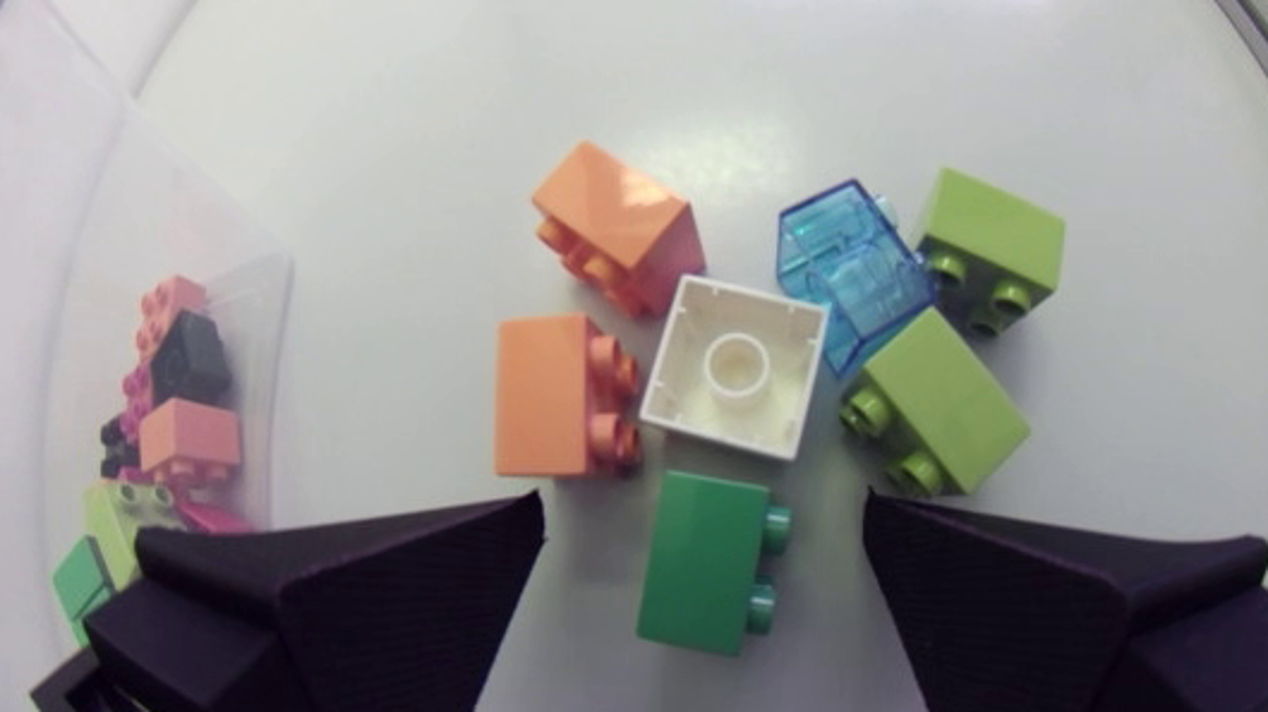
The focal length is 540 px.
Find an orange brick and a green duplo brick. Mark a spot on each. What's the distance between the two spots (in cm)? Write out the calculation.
Orange brick: pixel (566, 372), depth ~ 10.2 cm
Green duplo brick: pixel (988, 240), depth ~ 9.9 cm
Difference across the image ~ 8.9 cm
Depth difference = 10.2 - 9.9 = 0.3 cm
Distance = sqrt(difference across the image**2 + depth difference**2) = sqrt(8.9**2 + 0.3**2) = 8.9 cm
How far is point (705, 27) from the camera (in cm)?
15.8
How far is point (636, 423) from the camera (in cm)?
12.9
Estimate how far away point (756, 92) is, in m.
0.149
